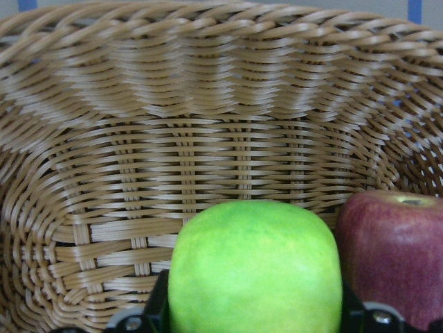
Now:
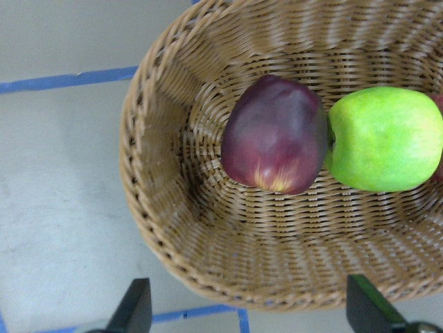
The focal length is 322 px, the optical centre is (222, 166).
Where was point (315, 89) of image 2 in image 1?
[201, 169]
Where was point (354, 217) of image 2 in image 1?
out of view
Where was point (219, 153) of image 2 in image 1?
[50, 258]
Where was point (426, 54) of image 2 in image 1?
[359, 127]
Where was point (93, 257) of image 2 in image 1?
out of view
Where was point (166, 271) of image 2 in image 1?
out of view
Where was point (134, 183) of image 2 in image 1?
out of view
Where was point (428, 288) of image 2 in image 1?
out of view
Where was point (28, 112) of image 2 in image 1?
out of view
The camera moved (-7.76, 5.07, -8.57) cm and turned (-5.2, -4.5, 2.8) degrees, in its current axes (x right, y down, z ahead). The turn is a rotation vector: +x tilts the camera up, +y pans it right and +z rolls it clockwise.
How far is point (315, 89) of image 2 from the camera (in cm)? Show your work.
Match in image 1: (201, 169)
Lens distortion: small
Without the rotation = (201, 169) rotated by (5.2, 4.5, -2.8) degrees = (226, 140)
Parallax in x = 226 - 315 = -89 px
Pixels from centre = 226 - 222 = 4 px
Depth = (focal length * move right - pixels from centre * move ahead) / parallax = (322 * (-7.76) - 4 * (-8.57)) / (-89) = (-2498.72 - (-34.28)) / (-89) = -2464.44 / (-89) = 27.7 cm
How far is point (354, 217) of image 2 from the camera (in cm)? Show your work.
Match in image 1: out of view, so can't triangulate
Estimated depth ≈ 30.2 cm
